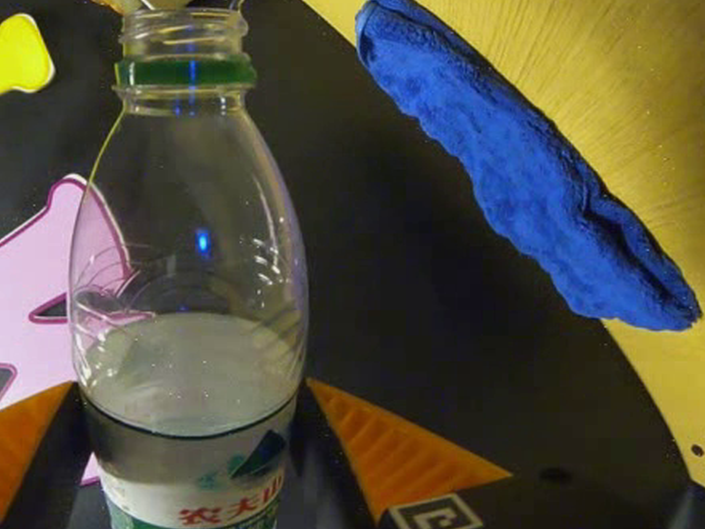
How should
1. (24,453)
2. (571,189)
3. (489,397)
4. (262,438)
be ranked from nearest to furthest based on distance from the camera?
(24,453)
(262,438)
(571,189)
(489,397)

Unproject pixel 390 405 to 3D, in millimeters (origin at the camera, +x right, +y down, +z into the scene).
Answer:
(40, 139, 438)

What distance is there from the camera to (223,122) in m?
0.09

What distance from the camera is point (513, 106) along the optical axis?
0.30 meters

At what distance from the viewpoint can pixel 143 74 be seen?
85 mm

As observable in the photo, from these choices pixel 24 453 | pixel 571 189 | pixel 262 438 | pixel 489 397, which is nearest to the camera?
pixel 24 453

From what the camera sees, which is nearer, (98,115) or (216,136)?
(216,136)

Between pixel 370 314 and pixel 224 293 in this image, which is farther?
pixel 370 314

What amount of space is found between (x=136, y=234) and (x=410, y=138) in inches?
16.54

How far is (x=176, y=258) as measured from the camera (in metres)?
0.09

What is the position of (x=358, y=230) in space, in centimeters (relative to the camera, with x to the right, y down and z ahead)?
(0.6, -3.3, 46.3)

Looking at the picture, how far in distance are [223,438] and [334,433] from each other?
0.03 meters

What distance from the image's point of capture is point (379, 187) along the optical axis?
18.50 inches

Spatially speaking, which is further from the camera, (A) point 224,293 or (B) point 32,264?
(B) point 32,264

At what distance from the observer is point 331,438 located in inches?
4.54

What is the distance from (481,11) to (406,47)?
92mm

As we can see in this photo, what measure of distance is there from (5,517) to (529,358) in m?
0.45

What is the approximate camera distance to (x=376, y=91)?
489mm

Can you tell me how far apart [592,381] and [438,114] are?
323 mm

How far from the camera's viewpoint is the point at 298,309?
0.12m

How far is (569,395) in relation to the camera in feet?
1.48

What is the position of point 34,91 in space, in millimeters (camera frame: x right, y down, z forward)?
(-362, -219, 483)

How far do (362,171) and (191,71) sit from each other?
0.39 m
